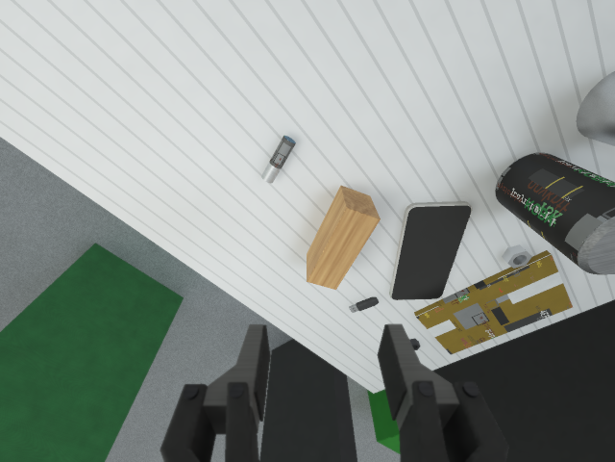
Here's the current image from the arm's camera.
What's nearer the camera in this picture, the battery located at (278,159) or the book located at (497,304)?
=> the battery
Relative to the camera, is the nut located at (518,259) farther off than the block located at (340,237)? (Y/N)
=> Y
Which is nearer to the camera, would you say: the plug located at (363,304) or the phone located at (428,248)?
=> the phone
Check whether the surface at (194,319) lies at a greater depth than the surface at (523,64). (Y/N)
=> Y
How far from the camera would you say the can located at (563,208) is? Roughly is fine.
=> ~23 cm
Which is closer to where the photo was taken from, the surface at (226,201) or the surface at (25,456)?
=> the surface at (226,201)
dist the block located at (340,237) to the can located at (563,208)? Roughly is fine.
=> ~19 cm
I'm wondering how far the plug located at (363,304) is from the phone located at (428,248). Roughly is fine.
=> ~13 cm
